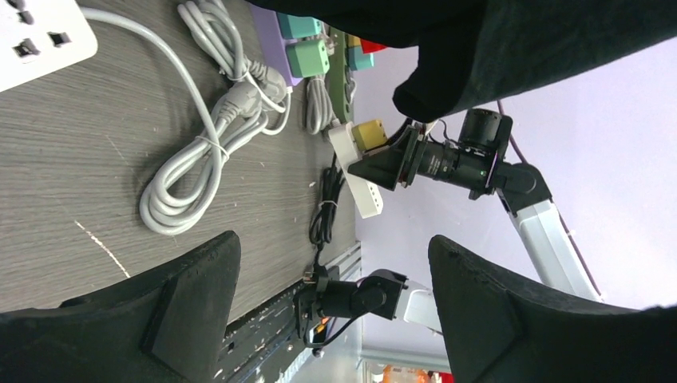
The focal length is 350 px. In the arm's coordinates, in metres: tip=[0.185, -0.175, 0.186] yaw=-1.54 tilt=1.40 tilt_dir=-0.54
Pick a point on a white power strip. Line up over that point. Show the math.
White power strip: at (48, 39)
Spot straight below the gripper: (47, 233)
Offset right in the image ≈ -0.029 m
Offset up in the image ≈ 0.099 m
Image right, in the arm's axes = (cos(yaw), sin(yaw)) = (cos(-1.54), sin(-1.54)) = (0.031, -1.000)
Image up, in the arm's axes = (-sin(yaw), cos(yaw)) = (1.000, 0.031)
Move = offset right * image right + offset up * image up = -0.029 * (0.031, -1.000) + 0.099 * (1.000, 0.031) = (0.098, 0.032) m
Goal = tip + move = (0.185, -0.175) + (0.098, 0.032) = (0.283, -0.143) m
Length of the move = sqrt(0.098^2 + 0.032^2) = 0.103 m
Lined up to begin with (within 0.02 m)? 0.103 >= 0.02, so no
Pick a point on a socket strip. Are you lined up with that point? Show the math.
Socket strip: at (365, 191)
Spot straight below the gripper: (47, 233)
Offset right in the image ≈ 0.389 m
Offset up in the image ≈ 0.064 m
Image right, in the arm's axes = (cos(yaw), sin(yaw)) = (cos(-1.54), sin(-1.54)) = (0.031, -1.000)
Image up, in the arm's axes = (-sin(yaw), cos(yaw)) = (1.000, 0.031)
Move = offset right * image right + offset up * image up = 0.389 * (0.031, -1.000) + 0.064 * (1.000, 0.031) = (0.076, -0.387) m
Goal = tip + move = (0.185, -0.175) + (0.076, -0.387) = (0.261, -0.562) m
Length of the move = sqrt(0.076^2 + (-0.387)^2) = 0.394 m
Lined up (within 0.02 m)? 0.394 >= 0.02, so no
